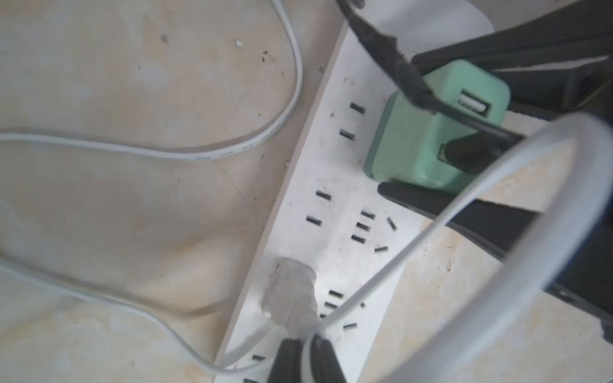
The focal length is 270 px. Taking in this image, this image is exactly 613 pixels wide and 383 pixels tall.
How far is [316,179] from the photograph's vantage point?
5.45 inches

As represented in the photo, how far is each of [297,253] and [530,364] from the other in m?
0.211

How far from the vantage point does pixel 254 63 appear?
0.139 metres

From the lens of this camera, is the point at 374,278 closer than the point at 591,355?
Yes

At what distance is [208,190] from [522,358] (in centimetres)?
25.3

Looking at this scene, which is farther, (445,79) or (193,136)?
(193,136)

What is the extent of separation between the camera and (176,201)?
0.141 meters

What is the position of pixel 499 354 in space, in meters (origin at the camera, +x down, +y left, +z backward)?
(0.111, -0.140, -0.209)

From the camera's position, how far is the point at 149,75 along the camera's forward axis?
0.423 ft

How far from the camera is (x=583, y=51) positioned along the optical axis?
73 millimetres

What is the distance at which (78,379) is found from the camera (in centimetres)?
14.3

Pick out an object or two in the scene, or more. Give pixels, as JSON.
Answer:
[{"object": "green USB adapter", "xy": [417, 144]}, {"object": "white flat cable", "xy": [108, 144]}, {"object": "black lead", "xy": [384, 42]}, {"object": "clear plug", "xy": [290, 297]}]

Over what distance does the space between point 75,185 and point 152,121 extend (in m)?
0.048

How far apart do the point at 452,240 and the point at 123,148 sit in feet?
0.650

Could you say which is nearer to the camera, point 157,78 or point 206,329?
point 157,78

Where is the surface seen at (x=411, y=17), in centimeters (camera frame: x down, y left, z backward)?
(-8.5, -5.4, -14.3)

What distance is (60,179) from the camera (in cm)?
12.7

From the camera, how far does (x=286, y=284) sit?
0.128m
